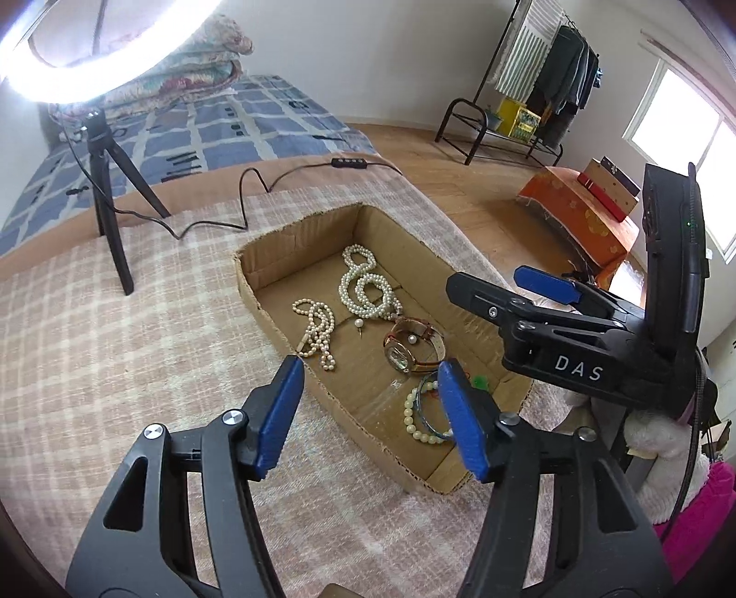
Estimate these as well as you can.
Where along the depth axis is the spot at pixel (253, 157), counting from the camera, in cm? 47.8 centimeters.
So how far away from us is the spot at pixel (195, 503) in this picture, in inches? Depth: 5.6 inches.
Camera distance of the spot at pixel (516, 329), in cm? Close to 10.8 centimeters.
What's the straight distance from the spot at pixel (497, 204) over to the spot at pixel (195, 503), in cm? It's about 160.1 centimeters.
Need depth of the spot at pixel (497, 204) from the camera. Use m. The depth is 1.361 meters.
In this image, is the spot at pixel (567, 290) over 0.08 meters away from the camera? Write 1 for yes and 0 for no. 1
